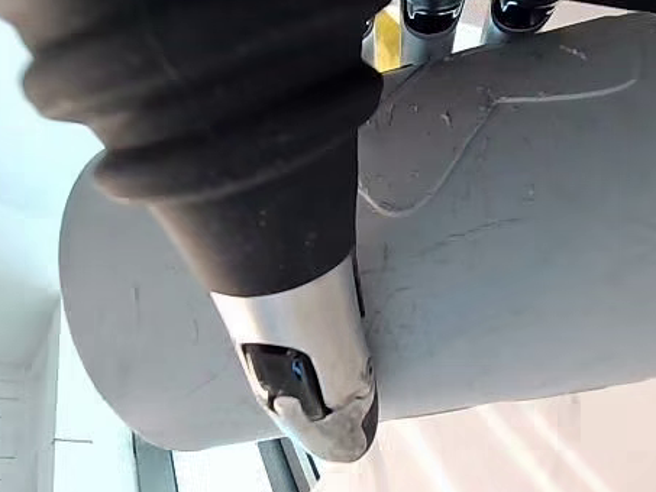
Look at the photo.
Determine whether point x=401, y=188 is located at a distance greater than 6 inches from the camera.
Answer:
No
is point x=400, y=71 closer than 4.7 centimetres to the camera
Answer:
No
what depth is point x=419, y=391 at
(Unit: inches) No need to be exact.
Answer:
4
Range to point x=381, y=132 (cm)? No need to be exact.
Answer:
9
